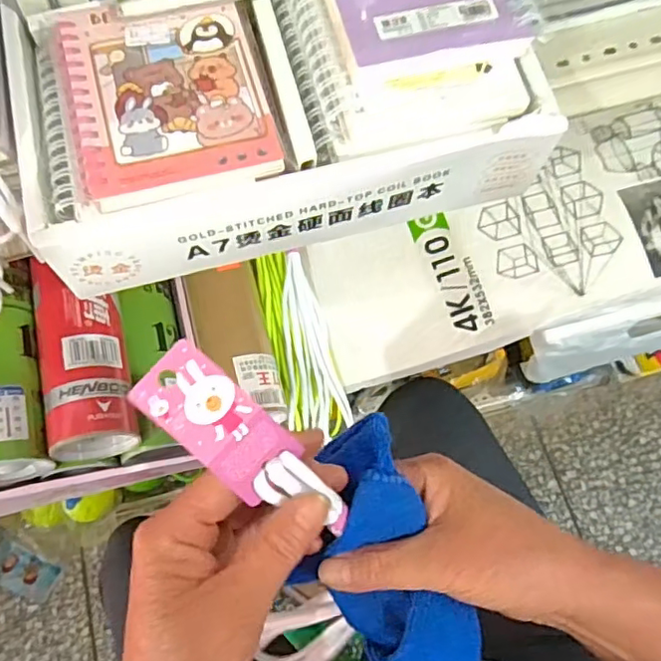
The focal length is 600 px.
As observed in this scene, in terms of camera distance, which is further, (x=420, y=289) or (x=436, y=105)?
(x=420, y=289)

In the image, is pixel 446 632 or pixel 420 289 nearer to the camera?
pixel 446 632

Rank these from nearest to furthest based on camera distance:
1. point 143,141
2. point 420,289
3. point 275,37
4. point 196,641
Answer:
1. point 196,641
2. point 143,141
3. point 275,37
4. point 420,289

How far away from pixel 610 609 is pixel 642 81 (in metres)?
0.307

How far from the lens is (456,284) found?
1.742ft

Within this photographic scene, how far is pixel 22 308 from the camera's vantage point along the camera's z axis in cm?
45.9

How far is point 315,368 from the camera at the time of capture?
554 millimetres

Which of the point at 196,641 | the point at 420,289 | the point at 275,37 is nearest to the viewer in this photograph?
the point at 196,641

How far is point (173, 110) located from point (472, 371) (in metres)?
0.582

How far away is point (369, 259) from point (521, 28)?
0.278m

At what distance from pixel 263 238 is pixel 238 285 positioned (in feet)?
0.775

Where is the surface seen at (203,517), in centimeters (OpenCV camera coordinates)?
(-5.5, 8.0, 25.1)

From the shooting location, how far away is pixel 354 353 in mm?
551

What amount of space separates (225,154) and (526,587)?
0.237 metres

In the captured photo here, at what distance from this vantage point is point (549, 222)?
1.770ft

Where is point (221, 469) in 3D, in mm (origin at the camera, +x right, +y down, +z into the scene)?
(-48, 61, 258)

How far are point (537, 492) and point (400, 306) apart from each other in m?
0.643

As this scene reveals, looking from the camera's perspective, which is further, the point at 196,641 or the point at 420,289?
the point at 420,289

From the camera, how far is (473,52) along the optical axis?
291 mm

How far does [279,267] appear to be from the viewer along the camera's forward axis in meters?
0.553

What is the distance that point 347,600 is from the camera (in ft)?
0.930

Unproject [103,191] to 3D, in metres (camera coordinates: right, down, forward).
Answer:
(-0.102, -0.061, 0.266)

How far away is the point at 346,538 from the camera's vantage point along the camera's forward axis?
281 mm
